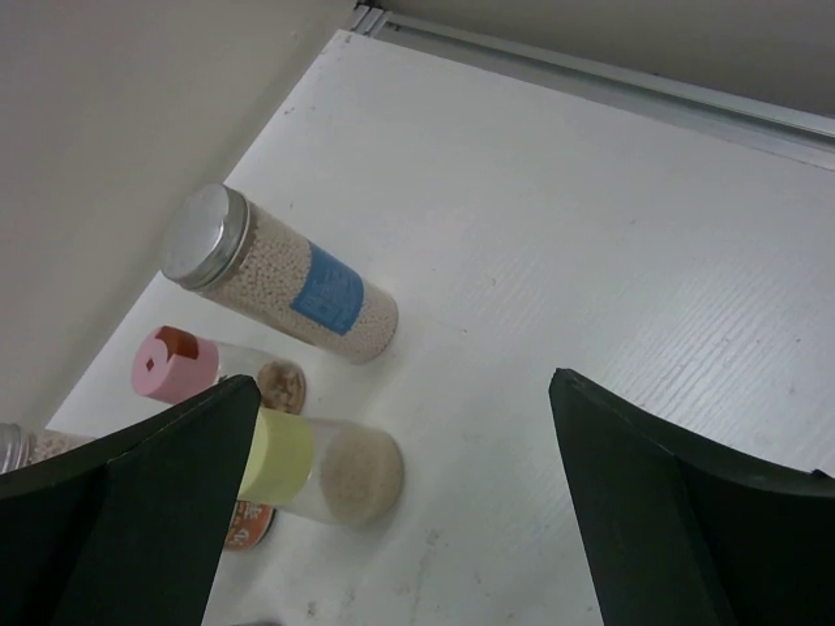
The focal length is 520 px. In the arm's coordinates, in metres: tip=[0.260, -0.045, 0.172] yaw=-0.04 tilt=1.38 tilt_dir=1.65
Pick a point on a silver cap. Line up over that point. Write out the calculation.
Silver cap: at (206, 234)
Spot straight below the gripper: (576, 467)
Error right in the image ≈ -0.122 m
Error up in the image ≈ 0.105 m
Image right, in the arm's axes = (cos(yaw), sin(yaw)) = (cos(-0.04), sin(-0.04)) = (0.999, -0.040)
Image up, in the arm's axes = (-sin(yaw), cos(yaw)) = (0.040, 0.999)
Move = error right · image right + error up · image up = -0.122 · (0.999, -0.040) + 0.105 · (0.040, 0.999) = (-0.118, 0.110) m
New position = tip + move = (0.260, -0.045) + (-0.118, 0.110) = (0.142, 0.065) m
Length of the move = √((-0.118)² + 0.110²) = 0.161 m
Already lined up (within 0.02 m)? 0.161 ≥ 0.02, so no
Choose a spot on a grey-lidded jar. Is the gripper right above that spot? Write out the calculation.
Grey-lidded jar: at (230, 253)
Spot straight below the gripper: (576, 467)
Error right in the image ≈ -0.114 m
Error up in the image ≈ 0.096 m
Image right, in the arm's axes = (cos(yaw), sin(yaw)) = (cos(-0.04), sin(-0.04)) = (0.999, -0.040)
Image up, in the arm's axes = (-sin(yaw), cos(yaw)) = (0.040, 0.999)
Move = error right · image right + error up · image up = -0.114 · (0.999, -0.040) + 0.096 · (0.040, 0.999) = (-0.110, 0.100) m
New position = tip + move = (0.260, -0.045) + (-0.110, 0.100) = (0.150, 0.055) m
Length of the move = √((-0.110)² + 0.100²) = 0.149 m
Lined up (within 0.02 m)? 0.149 ≥ 0.02, so no
